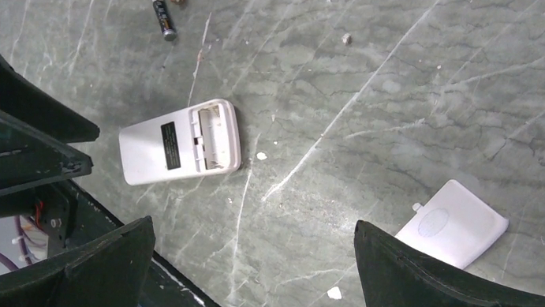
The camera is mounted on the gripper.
Query: Check: the loose white battery cover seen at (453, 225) lies to the left of the end effector? True or false?
Result: False.
Query: The batteries sideways from the fingers: how far? Answer in a sentence.
Result: The lateral shift required before the jaws line up with the batteries is 7.8 cm to the left.
Query: How far does the hand need to go straight ahead to be even with the batteries? Answer in a sentence.
Result: Only counting the approach direction, the batteries are forward of the fingertip plane by 20.1 cm.
Query: Tell me how far into the scene the loose white battery cover sits, measured from the camera. Answer in a sentence.
Result: As far as I can tell, the loose white battery cover is 17.9 cm from the camera.
